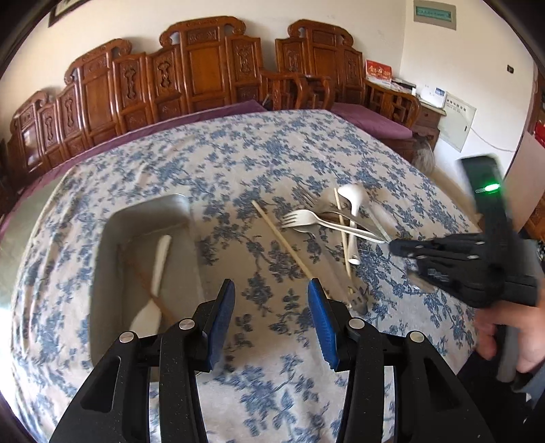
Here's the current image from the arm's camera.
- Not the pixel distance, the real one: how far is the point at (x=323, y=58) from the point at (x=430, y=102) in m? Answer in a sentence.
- The 3D distance between the point at (x=323, y=58) and the point at (x=430, y=102) comes to 0.976 metres.
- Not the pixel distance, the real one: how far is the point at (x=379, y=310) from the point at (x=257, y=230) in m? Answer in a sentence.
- The 3D distance between the point at (x=379, y=310) and the point at (x=257, y=230) comes to 0.179 metres.
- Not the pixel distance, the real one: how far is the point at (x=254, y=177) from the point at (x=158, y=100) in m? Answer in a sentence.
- The 3D distance between the point at (x=254, y=177) and the point at (x=158, y=100) comes to 1.086 metres.
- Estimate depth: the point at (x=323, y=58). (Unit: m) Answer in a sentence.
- From the lens, the point at (x=323, y=58) is about 1.042 metres away.
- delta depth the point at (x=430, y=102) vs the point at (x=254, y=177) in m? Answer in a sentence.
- The point at (x=430, y=102) sits deeper in the scene than the point at (x=254, y=177), by 0.760 metres.
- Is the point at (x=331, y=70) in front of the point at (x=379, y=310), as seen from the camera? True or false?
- False.
